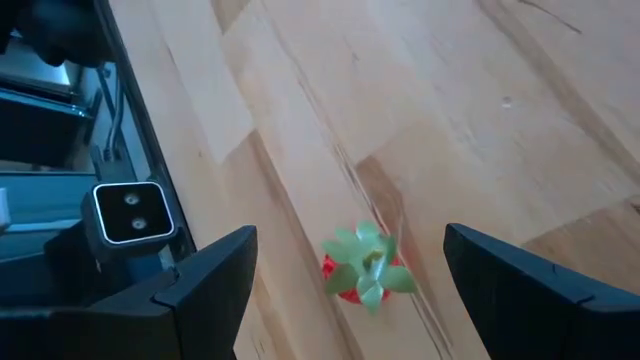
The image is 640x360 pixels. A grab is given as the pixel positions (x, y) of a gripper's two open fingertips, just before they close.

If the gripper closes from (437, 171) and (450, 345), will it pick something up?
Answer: No

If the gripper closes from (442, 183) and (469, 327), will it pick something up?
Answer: No

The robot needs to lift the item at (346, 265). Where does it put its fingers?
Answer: [[354, 203], [412, 319]]

